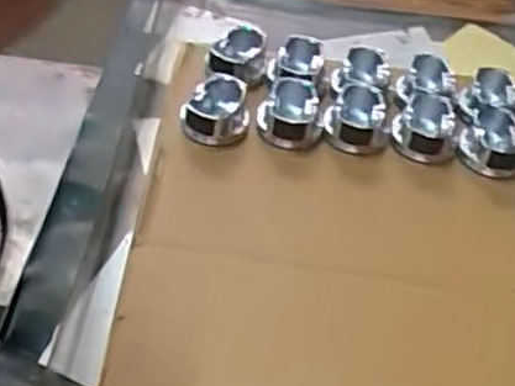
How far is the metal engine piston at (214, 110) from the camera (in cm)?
78.0
